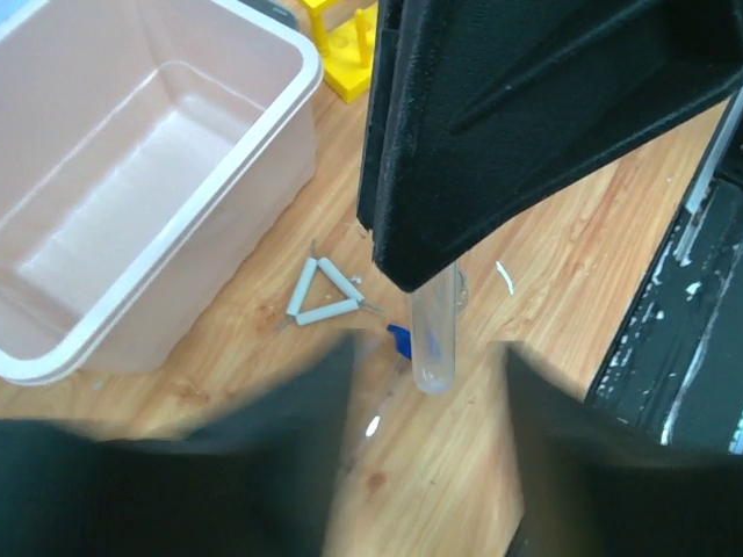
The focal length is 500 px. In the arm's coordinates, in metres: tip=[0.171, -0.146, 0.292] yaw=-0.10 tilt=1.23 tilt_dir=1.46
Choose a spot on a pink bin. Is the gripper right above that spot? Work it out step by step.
Pink bin: pixel (81, 140)
Going straight down, the gripper lands at: (424, 426)
Offset right in the image ≈ -0.310 m
Offset up in the image ≈ 0.234 m
Image right, in the arm's axes = (cos(yaw), sin(yaw)) = (cos(-0.10), sin(-0.10)) = (0.995, -0.100)
Image up, in the arm's axes = (-sin(yaw), cos(yaw)) = (0.100, 0.995)
Move = offset right × image right + offset up × image up = -0.310 × (0.995, -0.100) + 0.234 × (0.100, 0.995) = (-0.285, 0.264) m
New position = tip + move = (0.171, -0.146) + (-0.285, 0.264) = (-0.114, 0.118) m
Length of the move = √((-0.285)² + 0.264²) = 0.388 m
Lined up (within 0.02 m)? 0.388 ≥ 0.02, so no
